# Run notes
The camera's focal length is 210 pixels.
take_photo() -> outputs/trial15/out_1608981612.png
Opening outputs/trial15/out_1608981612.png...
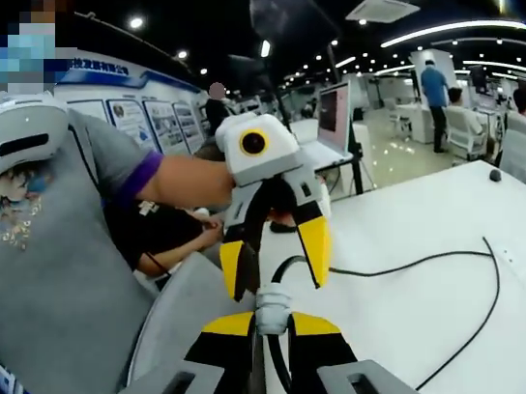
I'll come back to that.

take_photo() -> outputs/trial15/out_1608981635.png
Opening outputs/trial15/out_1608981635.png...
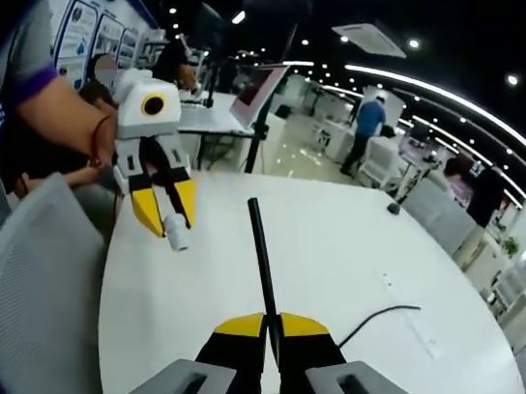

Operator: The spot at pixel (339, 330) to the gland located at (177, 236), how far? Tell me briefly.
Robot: Around 31.0 cm.
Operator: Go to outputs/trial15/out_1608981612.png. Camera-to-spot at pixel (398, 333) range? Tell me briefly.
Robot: About 22.7 cm from the camera.
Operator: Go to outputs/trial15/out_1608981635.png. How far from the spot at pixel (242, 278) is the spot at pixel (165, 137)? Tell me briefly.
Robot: Straight line: 26.0 cm.
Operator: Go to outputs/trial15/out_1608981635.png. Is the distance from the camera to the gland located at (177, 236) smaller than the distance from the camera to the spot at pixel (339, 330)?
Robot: yes
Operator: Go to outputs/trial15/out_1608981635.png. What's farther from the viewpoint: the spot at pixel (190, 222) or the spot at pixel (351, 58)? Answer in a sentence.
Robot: That's the spot at pixel (351, 58).
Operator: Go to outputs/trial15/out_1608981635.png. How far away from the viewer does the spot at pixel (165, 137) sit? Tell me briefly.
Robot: Somewhere near 22.7 cm.
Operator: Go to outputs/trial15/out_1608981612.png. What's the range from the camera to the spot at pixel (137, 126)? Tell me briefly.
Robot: Somewhere near 191.1 cm.
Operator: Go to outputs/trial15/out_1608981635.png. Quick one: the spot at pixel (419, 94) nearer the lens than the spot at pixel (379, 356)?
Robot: no
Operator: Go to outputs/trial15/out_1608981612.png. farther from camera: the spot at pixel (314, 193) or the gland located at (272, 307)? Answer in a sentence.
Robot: The spot at pixel (314, 193) is further.
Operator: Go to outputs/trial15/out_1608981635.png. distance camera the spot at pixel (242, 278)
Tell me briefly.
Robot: Somewhere near 33.9 cm.
